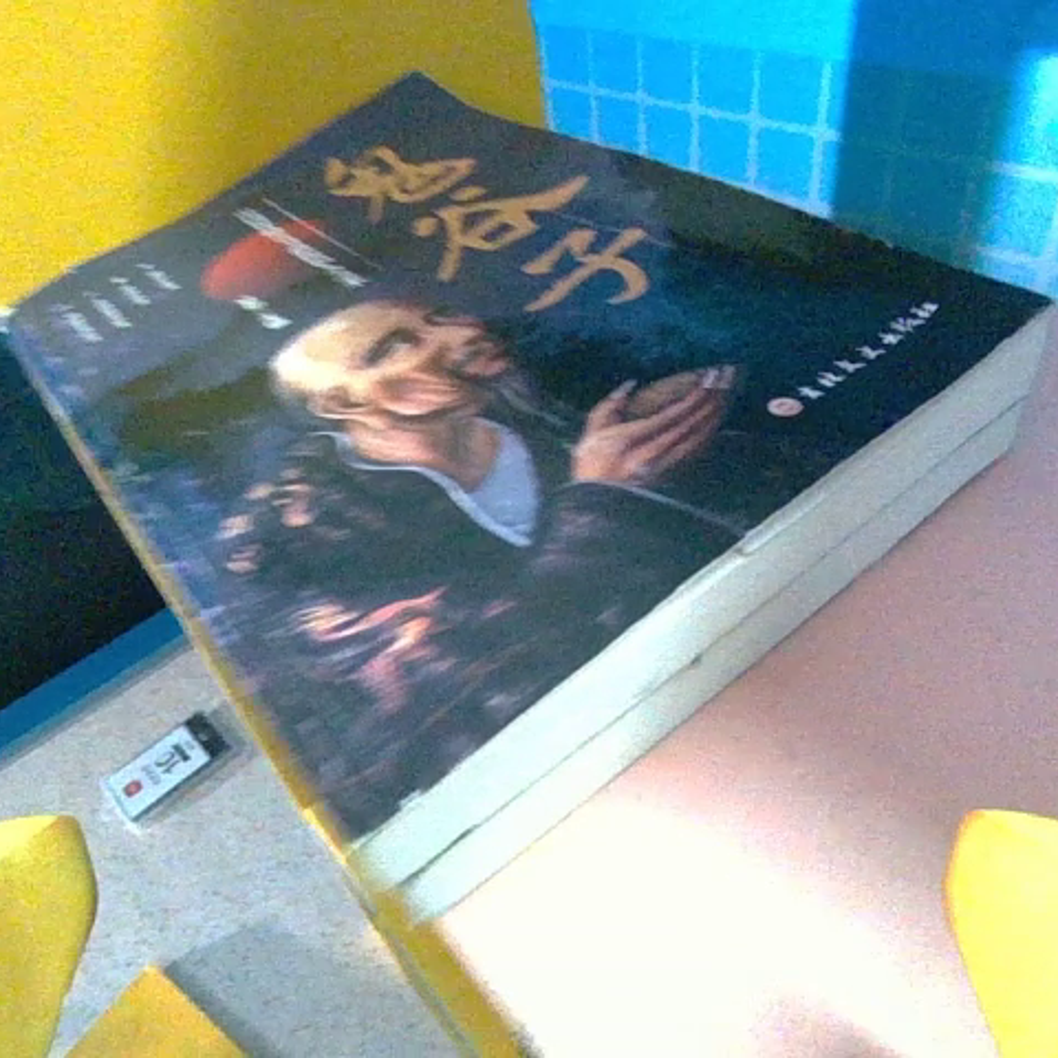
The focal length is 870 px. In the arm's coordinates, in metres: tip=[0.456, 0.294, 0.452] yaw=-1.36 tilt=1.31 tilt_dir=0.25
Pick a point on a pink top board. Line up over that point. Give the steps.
Pink top board: pixel (810, 728)
Spot straight below the gripper: (546, 981)
Offset right in the image ~ 0.043 m
Offset up in the image ~ 0.035 m
Image right, in the arm's axes = (cos(yaw), sin(yaw)) = (cos(-1.36), sin(-1.36)) = (0.209, -0.978)
Image up, in the arm's axes = (-sin(yaw), cos(yaw)) = (0.978, 0.209)
Move = offset right * image right + offset up * image up = 0.043 * (0.209, -0.978) + 0.035 * (0.978, 0.209) = (0.043, -0.035) m
Goal = tip + move = (0.456, 0.294) + (0.043, -0.035) = (0.499, 0.259) m
Distance to move = sqrt(0.043**2 + (-0.035)**2) = 0.055 m
Lined up to begin with (within 0.02 m)? 0.055 >= 0.02, so no
